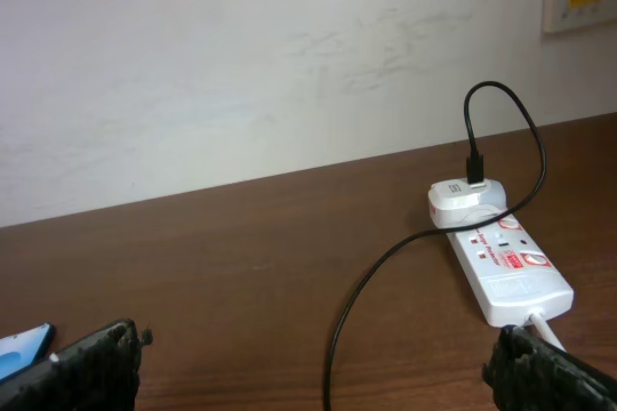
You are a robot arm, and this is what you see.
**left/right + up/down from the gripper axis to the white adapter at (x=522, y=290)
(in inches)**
6.1 in to the right; 4.2 in down.

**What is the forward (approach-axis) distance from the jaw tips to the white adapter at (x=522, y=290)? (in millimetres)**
About 160 mm.

